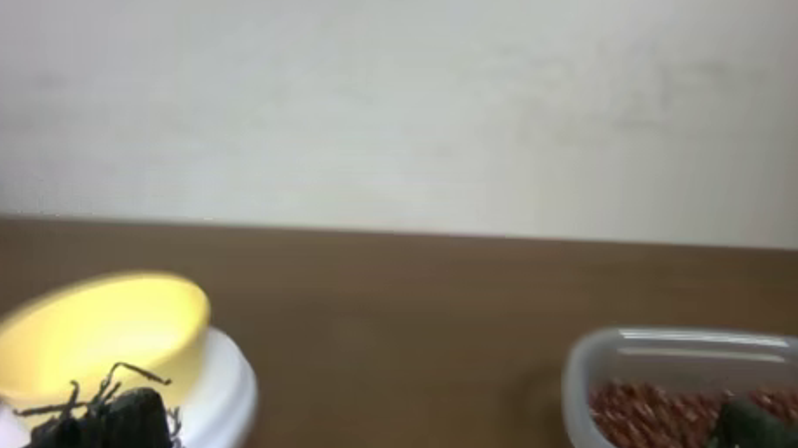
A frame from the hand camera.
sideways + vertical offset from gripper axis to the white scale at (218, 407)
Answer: To line the gripper up with the white scale at (218, 407) in its own frame, it should move 5.4 inches left and 6.9 inches down.
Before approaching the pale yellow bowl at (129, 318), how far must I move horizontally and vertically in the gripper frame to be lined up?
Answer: The gripper should go 8.6 inches left and 6.0 inches down.
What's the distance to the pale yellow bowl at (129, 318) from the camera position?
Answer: Estimated at 15.2 inches.
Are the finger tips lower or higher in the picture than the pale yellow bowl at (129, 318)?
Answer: The finger tips are lower in the picture.
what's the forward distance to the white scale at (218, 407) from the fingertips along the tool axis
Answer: About 7.4 inches, forward only.
